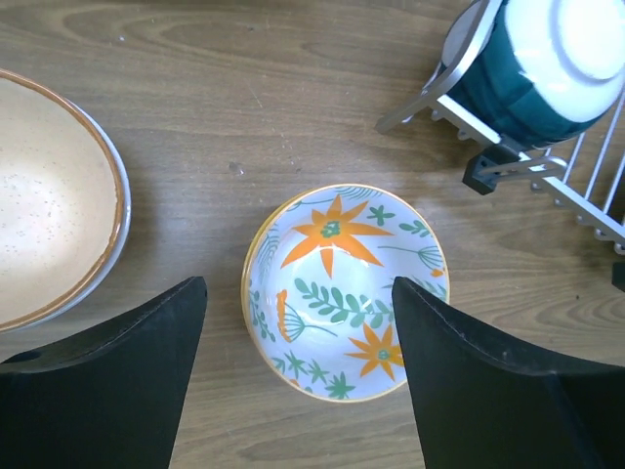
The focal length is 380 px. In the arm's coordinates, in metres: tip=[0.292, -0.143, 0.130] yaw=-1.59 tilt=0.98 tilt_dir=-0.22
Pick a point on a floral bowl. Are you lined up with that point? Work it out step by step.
Floral bowl: pixel (326, 256)
Where the gripper would land if lowered straight down: (269, 281)
Gap right in the image ≈ 0.042 m
Gap up in the image ≈ 0.015 m
Image right, in the arm's axes = (cos(yaw), sin(yaw)) = (cos(-1.59), sin(-1.59)) = (-0.019, -1.000)
Image up, in the arm's axes = (-sin(yaw), cos(yaw)) = (1.000, -0.019)
Move = gap right × image right + gap up × image up = 0.042 × (-0.019, -1.000) + 0.015 × (1.000, -0.019) = (0.014, -0.042) m
Goal = tip + move = (0.292, -0.143) + (0.014, -0.042) = (0.306, -0.185) m
Length of the move = √(0.014² + (-0.042)²) = 0.044 m
Lined up (within 0.02 m)? 0.044 ≥ 0.02, so no
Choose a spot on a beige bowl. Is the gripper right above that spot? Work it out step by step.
Beige bowl: pixel (62, 181)
Where the gripper would land if lowered straight down: (269, 281)
Gap right in the image ≈ -0.112 m
Gap up in the image ≈ 0.055 m
Image right, in the arm's axes = (cos(yaw), sin(yaw)) = (cos(-1.59), sin(-1.59)) = (-0.019, -1.000)
Image up, in the arm's axes = (-sin(yaw), cos(yaw)) = (1.000, -0.019)
Move = gap right × image right + gap up × image up = -0.112 × (-0.019, -1.000) + 0.055 × (1.000, -0.019) = (0.057, 0.111) m
Goal = tip + move = (0.292, -0.143) + (0.057, 0.111) = (0.349, -0.032) m
Length of the move = √(0.057² + 0.111²) = 0.125 m
Lined up (within 0.02 m)? 0.125 ≥ 0.02, so no
